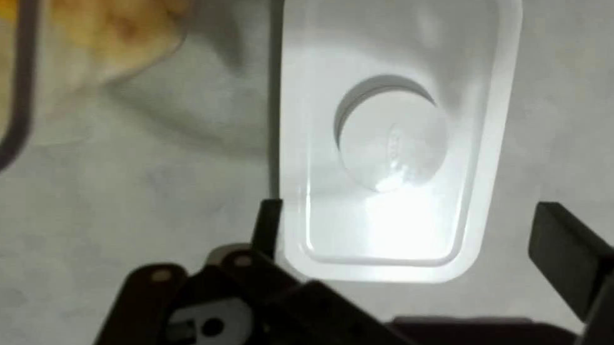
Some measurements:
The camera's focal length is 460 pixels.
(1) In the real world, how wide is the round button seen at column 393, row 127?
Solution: The span of the round button seen at column 393, row 127 from edge to edge is 5.9cm.
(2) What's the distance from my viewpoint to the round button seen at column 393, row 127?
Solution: The depth of the round button seen at column 393, row 127 is 24.7cm.
